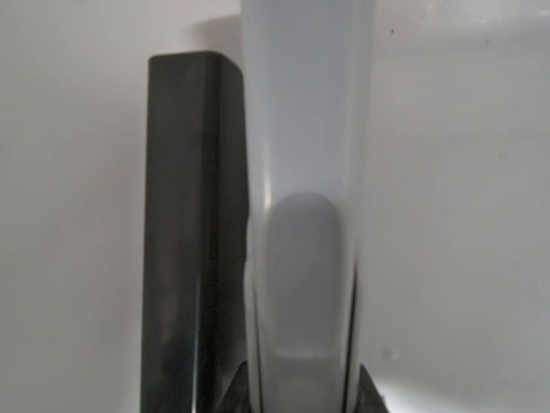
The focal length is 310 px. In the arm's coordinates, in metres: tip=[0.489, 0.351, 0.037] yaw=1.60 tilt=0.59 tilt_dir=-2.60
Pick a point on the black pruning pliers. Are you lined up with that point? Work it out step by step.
Black pruning pliers: at (190, 211)
Where the gripper would land: (301, 376)
Gap right in the image ~ -0.029 m
Gap up in the image ~ 0.047 m
Image right, in the arm's axes = (cos(yaw), sin(yaw)) = (cos(1.60), sin(1.60)) = (-0.029, 1.000)
Image up, in the arm's axes = (-sin(yaw), cos(yaw)) = (-1.000, -0.029)
Move = gap right * image right + gap up * image up = -0.029 * (-0.029, 1.000) + 0.047 * (-1.000, -0.029) = (-0.046, -0.030) m
Goal = tip + move = (0.489, 0.351) + (-0.046, -0.030) = (0.443, 0.321) m
Length of the move = sqrt((-0.046)**2 + (-0.030)**2) = 0.055 m
Lined up (within 0.02 m)? 0.055 >= 0.02, so no
